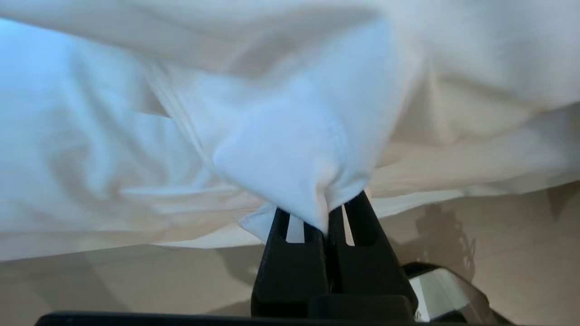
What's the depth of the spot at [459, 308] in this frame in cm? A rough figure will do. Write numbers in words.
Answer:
Fifty-eight centimetres
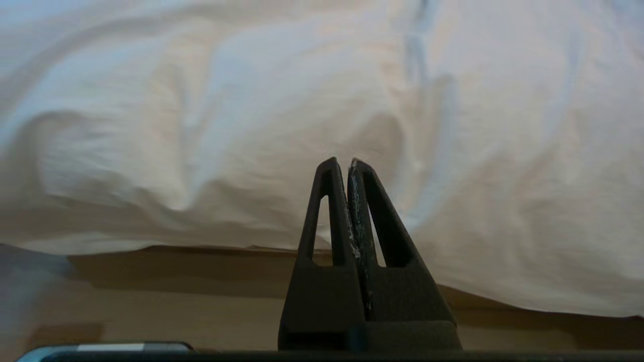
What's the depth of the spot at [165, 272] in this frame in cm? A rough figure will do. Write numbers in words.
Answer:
Seventy-four centimetres
